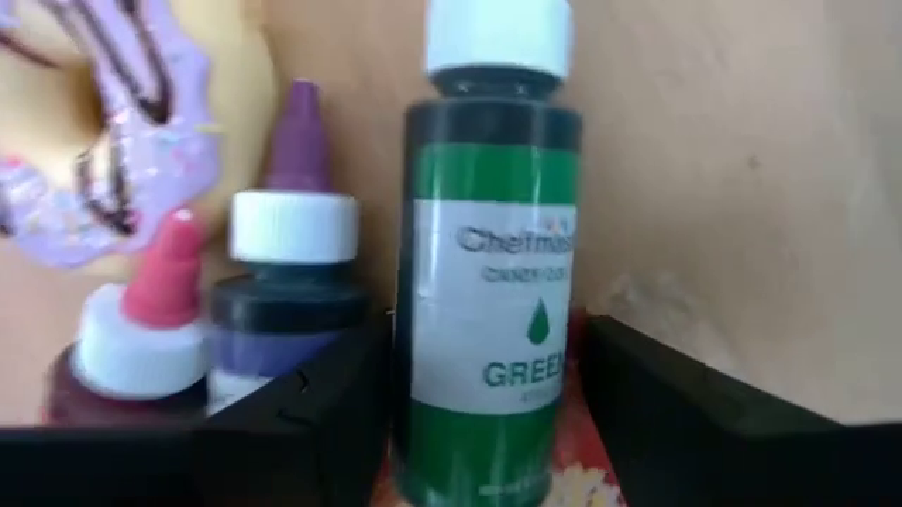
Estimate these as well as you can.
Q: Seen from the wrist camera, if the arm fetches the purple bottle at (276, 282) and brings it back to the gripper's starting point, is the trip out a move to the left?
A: yes
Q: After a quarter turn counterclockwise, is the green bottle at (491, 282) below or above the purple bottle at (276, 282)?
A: above
